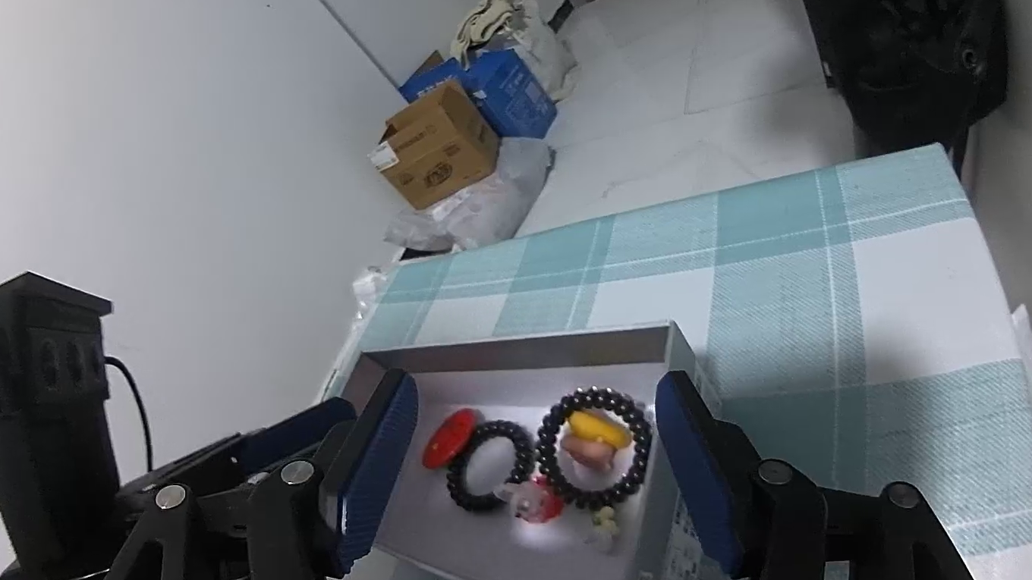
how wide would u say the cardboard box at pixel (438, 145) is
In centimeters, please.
I'd say 28.7 cm.

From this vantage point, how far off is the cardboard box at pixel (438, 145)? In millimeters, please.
1083 mm or so.

